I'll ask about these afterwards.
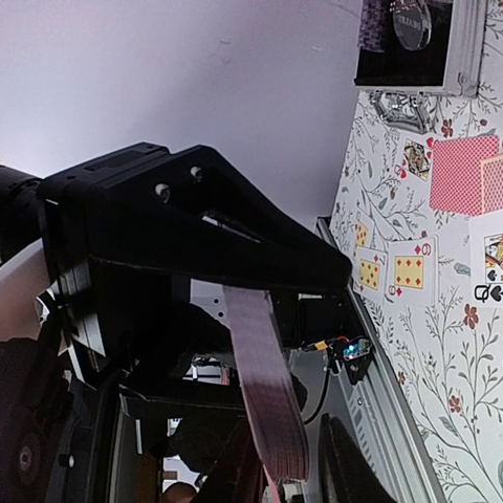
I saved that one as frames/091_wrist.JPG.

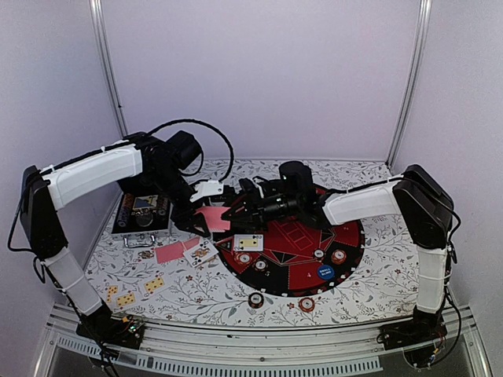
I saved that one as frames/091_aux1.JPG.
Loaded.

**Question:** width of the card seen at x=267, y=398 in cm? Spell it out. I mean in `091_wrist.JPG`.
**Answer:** One centimetre

